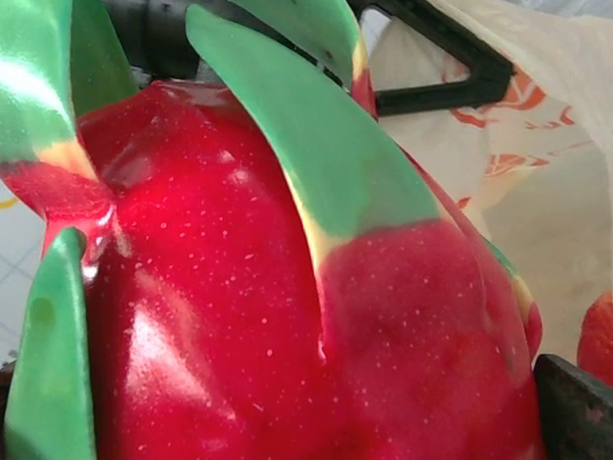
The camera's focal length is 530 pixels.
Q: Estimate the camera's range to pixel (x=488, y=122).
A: 20.4 cm
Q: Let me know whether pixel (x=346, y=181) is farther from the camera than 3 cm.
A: yes
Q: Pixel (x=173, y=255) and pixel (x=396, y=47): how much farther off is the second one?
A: 13.0 cm
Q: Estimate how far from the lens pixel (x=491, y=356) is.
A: 7.1 cm
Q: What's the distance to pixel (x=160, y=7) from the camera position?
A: 18.0 cm
